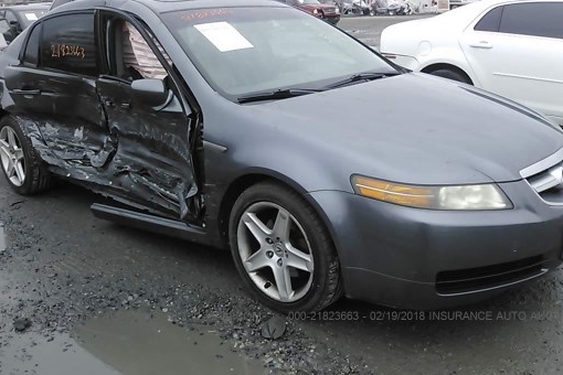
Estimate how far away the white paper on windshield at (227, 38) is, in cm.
372.1
